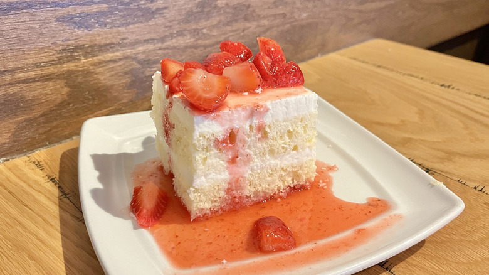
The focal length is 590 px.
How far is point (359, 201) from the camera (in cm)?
35.0
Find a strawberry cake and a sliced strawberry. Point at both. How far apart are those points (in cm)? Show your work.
Strawberry cake: at (234, 127), depth ≈ 32.8 cm
Sliced strawberry: at (204, 88), depth ≈ 31.2 cm
Offset across the image ≈ 2.5 cm
Depth offset = 32.8 − 31.2 = 1.6 cm
Distance = √(offset across the image² + depth offset²) = √(2.5² + 1.6²) = 3.0 cm
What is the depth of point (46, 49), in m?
0.381
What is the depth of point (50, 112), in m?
0.400
